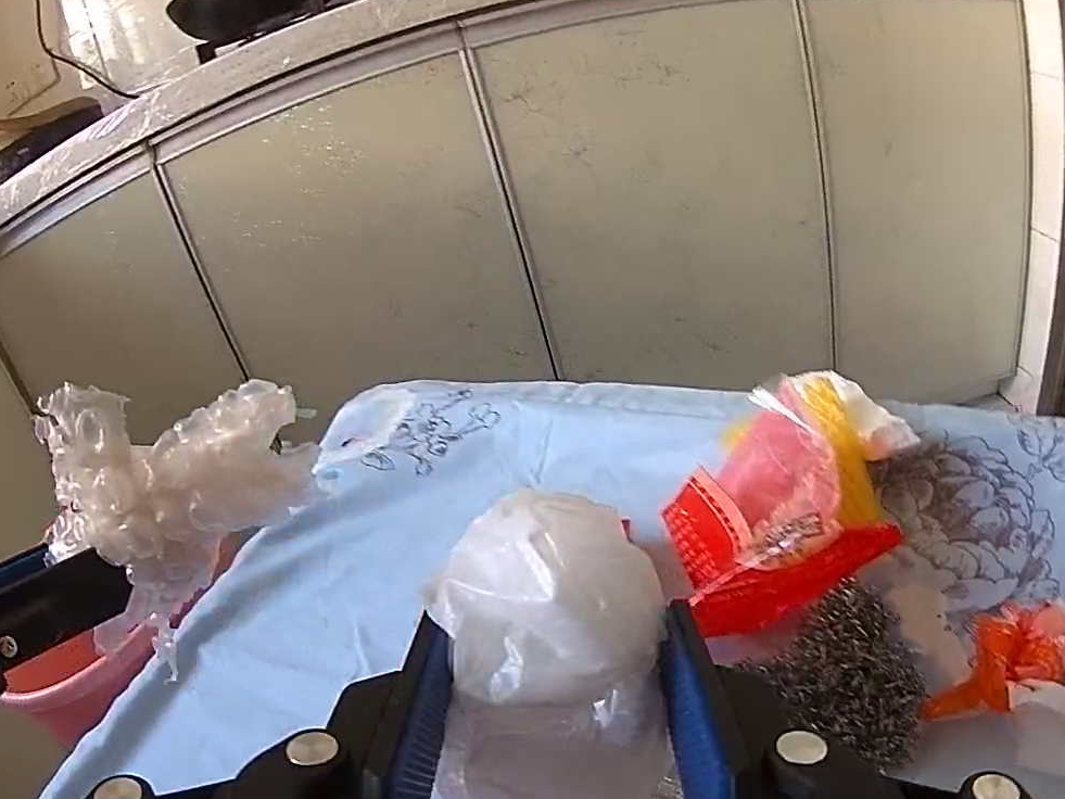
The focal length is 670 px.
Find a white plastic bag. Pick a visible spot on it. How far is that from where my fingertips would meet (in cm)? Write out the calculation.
Where the fingertips would meet: at (559, 636), depth ≈ 12.9 cm
White plastic bag: at (543, 598), depth ≈ 10.0 cm
Forward = object depth - fingertip depth = 10.0 - 12.9 = -2.9 cm
Right of the fingertips ≈ -0.3 cm
Down from the fingertips ≈ -1.4 cm
Total distance = √(forward² + right² + down²) = √((-2.9)² + (-0.3)² + (-1.4)²) = 3.2 cm
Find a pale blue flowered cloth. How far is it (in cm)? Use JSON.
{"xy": [1008, 505], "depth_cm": 25.7}
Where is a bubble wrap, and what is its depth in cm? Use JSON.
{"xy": [157, 510], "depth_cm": 13.5}
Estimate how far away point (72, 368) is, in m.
0.778
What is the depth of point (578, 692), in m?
0.099
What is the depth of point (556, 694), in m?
0.098
